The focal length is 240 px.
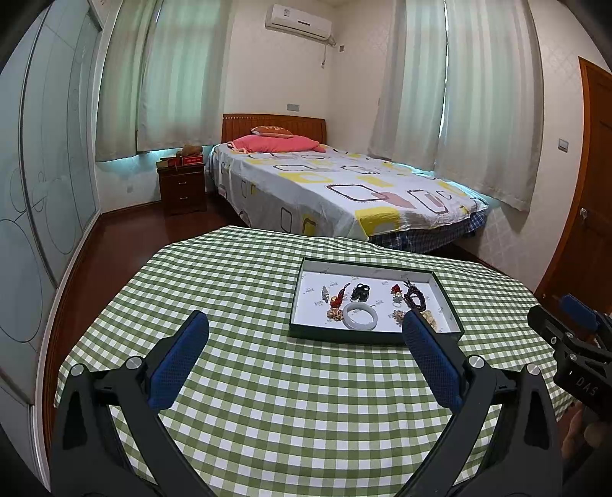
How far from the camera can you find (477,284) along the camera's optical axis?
54.9cm

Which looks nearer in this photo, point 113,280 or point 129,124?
point 113,280

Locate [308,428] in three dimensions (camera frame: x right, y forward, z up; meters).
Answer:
(0.002, 0.239, -0.236)

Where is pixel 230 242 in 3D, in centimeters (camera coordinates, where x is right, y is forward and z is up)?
(-21.7, 64.8, 1.1)

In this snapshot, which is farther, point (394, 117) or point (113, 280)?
point (394, 117)

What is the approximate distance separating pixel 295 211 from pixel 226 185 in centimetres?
107.4

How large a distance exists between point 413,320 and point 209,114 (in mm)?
2536

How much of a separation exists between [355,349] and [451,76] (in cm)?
214.7

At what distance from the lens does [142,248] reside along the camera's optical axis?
147.0cm

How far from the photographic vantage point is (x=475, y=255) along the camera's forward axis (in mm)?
1610

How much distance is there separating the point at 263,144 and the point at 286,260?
1.809 metres

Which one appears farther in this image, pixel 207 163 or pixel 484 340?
pixel 207 163

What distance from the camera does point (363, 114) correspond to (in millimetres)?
2303

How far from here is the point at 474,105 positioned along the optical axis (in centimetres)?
122.4

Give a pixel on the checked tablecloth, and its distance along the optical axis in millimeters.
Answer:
(267, 382), 299 millimeters

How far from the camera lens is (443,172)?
167.0cm

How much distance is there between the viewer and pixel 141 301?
0.398 meters

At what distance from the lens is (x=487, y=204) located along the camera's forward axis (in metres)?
1.429
